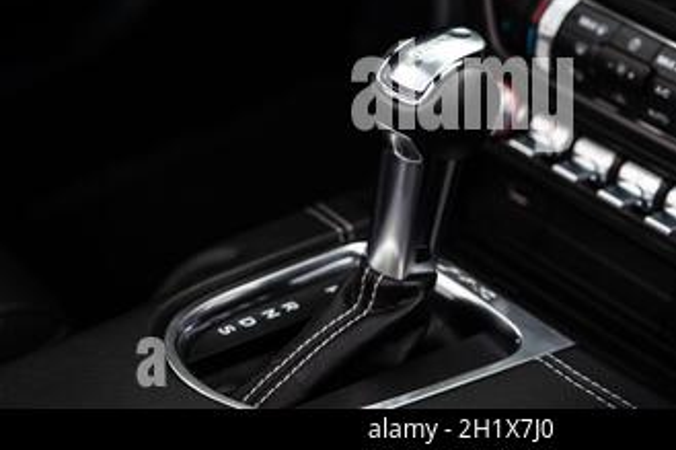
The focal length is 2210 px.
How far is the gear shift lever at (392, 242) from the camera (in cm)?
96.3
